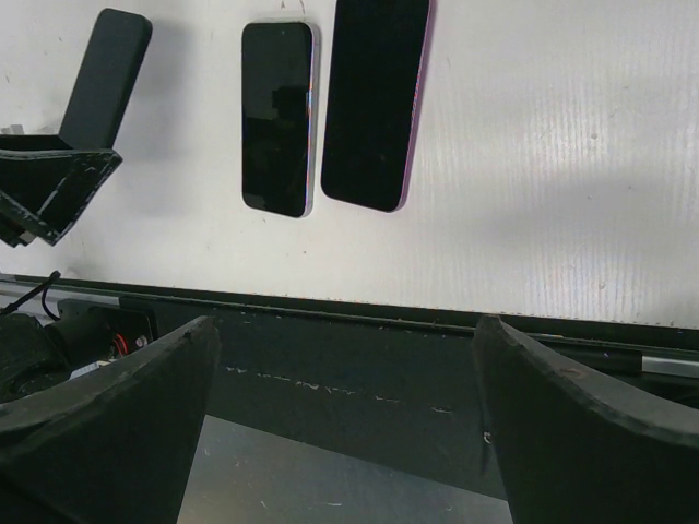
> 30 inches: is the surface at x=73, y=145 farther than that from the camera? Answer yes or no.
No.
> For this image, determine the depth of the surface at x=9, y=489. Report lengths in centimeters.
6.0 centimeters, roughly.
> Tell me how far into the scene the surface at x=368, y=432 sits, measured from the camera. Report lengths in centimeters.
Its depth is about 40.8 centimeters.
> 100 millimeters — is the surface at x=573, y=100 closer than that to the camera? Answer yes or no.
No.
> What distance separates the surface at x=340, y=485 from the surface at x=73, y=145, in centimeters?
I get 38.4 centimeters.
